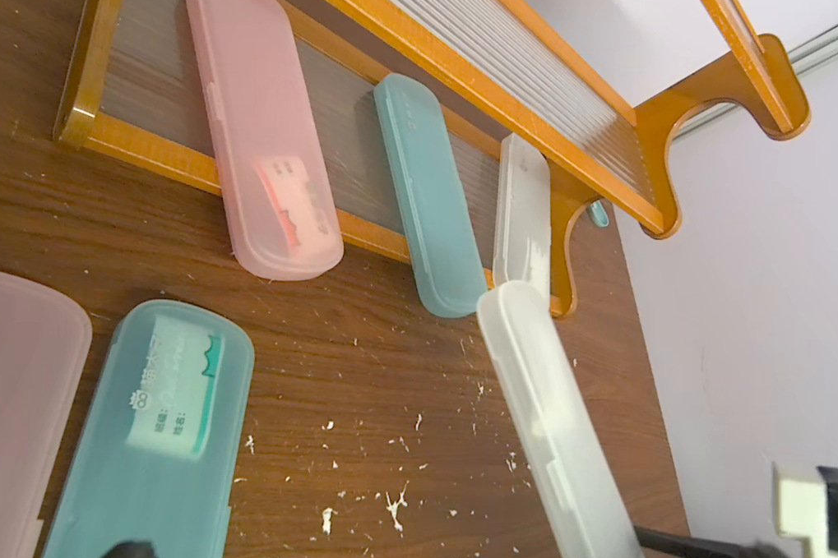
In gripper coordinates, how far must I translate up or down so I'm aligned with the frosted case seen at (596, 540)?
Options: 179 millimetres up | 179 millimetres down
179 millimetres down
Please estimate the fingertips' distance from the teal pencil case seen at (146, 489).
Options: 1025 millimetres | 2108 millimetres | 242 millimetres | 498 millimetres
242 millimetres
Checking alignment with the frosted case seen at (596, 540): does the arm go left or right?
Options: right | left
right
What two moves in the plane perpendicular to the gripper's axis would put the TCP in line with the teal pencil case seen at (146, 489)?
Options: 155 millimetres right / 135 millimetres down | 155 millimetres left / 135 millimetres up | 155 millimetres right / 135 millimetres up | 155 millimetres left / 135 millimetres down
155 millimetres left / 135 millimetres down
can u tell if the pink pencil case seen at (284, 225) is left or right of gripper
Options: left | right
left
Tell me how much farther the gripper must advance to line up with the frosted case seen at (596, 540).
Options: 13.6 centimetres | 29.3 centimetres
13.6 centimetres
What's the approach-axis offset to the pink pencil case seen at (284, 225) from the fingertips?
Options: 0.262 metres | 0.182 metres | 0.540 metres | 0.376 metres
0.262 metres
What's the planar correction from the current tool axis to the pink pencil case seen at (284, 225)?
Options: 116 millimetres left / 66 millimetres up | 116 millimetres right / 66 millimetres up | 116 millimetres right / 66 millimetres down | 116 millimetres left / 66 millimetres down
116 millimetres left / 66 millimetres down
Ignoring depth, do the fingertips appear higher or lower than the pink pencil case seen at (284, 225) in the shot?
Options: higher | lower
lower
